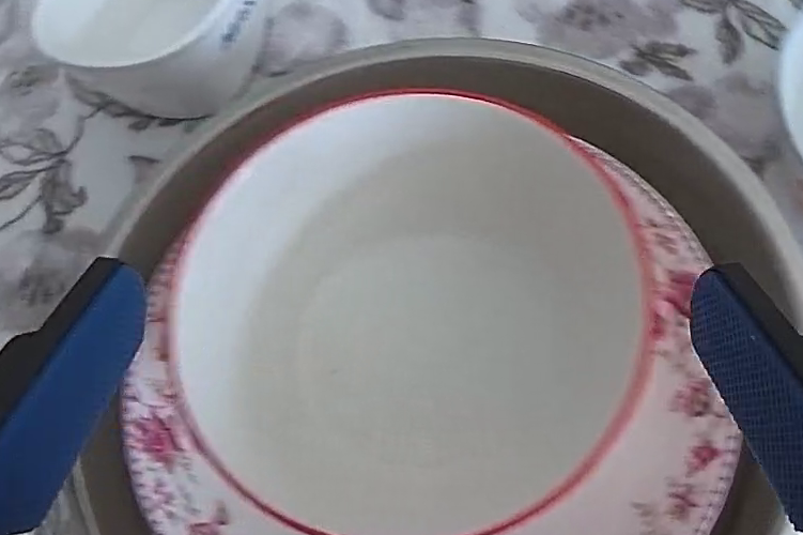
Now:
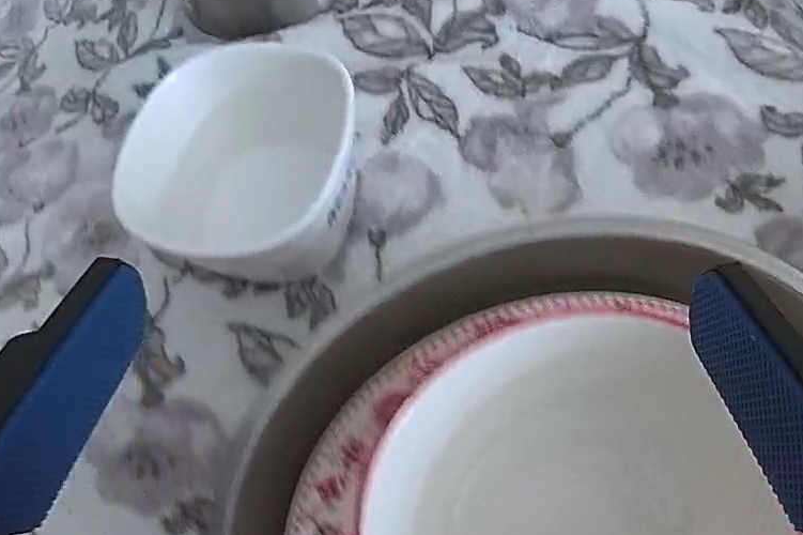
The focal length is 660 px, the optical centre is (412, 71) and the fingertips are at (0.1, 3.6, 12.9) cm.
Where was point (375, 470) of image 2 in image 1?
[195, 244]
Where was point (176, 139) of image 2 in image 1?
out of view
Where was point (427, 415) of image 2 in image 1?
[264, 197]
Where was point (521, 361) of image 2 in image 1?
[379, 153]
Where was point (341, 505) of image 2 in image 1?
[165, 289]
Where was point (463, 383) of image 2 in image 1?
[311, 169]
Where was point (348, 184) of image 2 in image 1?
[248, 15]
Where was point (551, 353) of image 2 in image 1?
[415, 150]
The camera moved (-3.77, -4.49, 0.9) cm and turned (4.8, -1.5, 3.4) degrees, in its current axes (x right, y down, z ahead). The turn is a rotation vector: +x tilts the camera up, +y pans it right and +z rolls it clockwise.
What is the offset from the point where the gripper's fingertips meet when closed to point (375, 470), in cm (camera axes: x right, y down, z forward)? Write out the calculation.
In image 1: (195, 244)
Lens distortion: too large to triangulate
Estimated depth ≈ 14.8 cm
Right of the camera ≈ -0.9 cm
Down from the camera ≈ 10.3 cm
From the fingertips = (right, down, depth) - fingertips = (-0.9, 10.3, 14.8) - (0.1, 3.6, 12.9) = (-1.0, 6.7, 1.9) cm
Would closing now pinch that exact spot? no
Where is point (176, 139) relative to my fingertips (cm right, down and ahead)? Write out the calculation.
In image 1: out of view, so can't triangulate
Estimated depth ≈ 31.5 cm
Right of the camera ≈ -11.8 cm
Down from the camera ≈ 3.4 cm
From the fingertips = (right, down, depth) - fingertips = (-11.8, 3.4, 31.5) - (0.1, 3.6, 12.9) = (-11.9, -0.2, 18.6) cm
Would closing now pinch that exact spot? no
